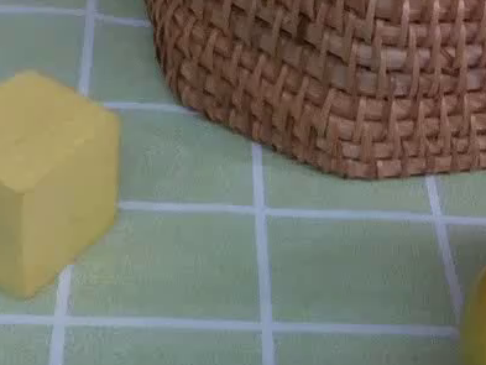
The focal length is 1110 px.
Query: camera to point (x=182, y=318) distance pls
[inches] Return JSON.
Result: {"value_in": 10.1}
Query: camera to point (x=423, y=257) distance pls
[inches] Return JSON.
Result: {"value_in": 11.0}
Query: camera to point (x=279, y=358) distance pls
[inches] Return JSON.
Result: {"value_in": 9.9}
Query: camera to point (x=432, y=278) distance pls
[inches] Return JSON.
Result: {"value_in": 10.8}
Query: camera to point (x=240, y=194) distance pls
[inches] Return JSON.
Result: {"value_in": 11.5}
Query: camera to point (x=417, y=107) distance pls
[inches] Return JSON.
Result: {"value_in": 11.2}
